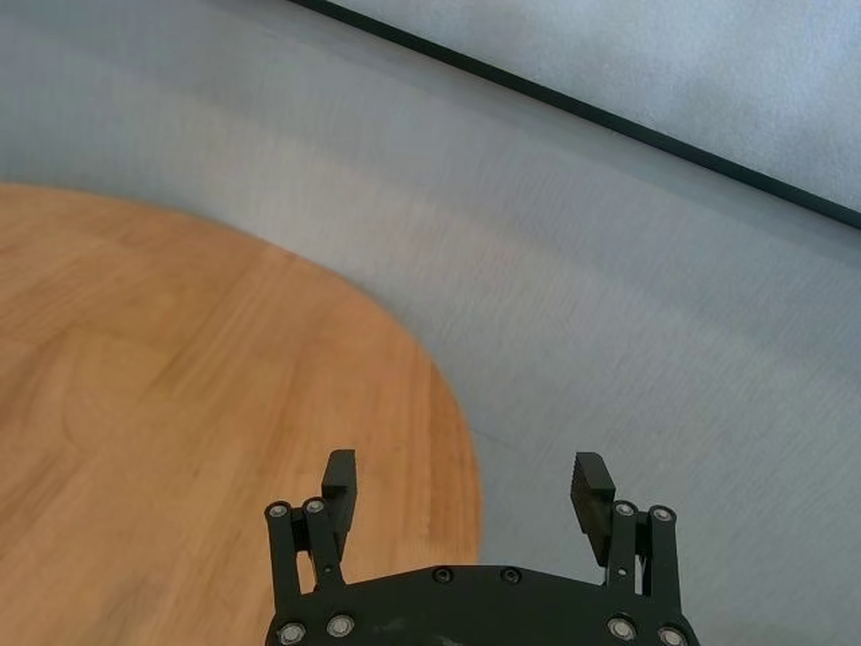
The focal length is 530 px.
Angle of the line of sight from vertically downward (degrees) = 63 deg
